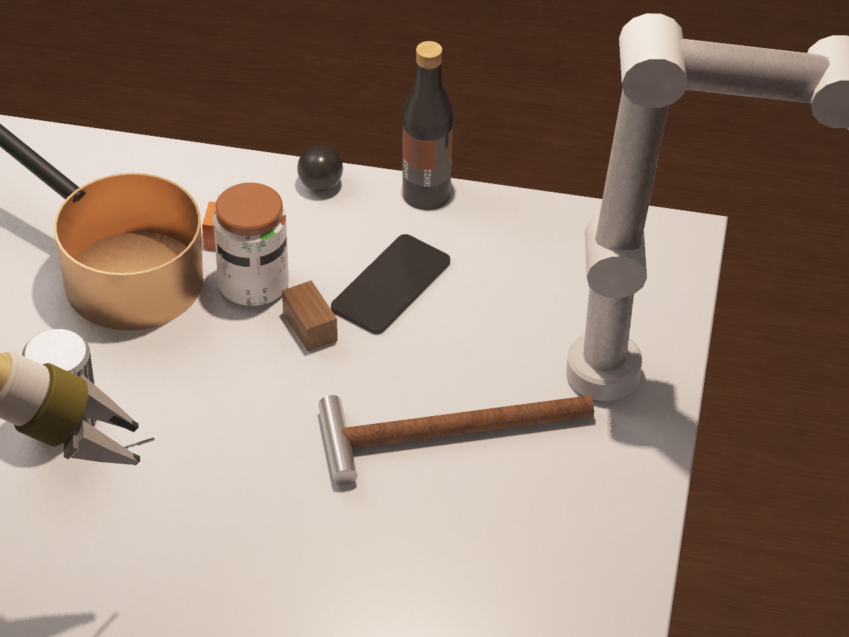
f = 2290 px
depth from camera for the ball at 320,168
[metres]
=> roughly 2.80 metres
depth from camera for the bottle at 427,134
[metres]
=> roughly 2.73 metres
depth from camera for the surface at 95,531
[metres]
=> roughly 2.47 metres
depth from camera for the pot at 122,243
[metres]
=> roughly 2.77 metres
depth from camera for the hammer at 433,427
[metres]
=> roughly 2.55 metres
